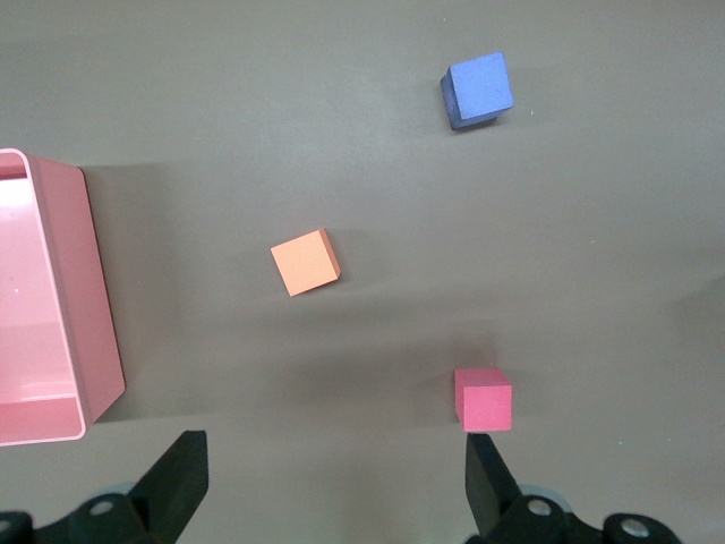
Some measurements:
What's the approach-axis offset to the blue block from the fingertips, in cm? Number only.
32.9
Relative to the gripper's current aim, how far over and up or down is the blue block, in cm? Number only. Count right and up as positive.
[13.0, 23.5]
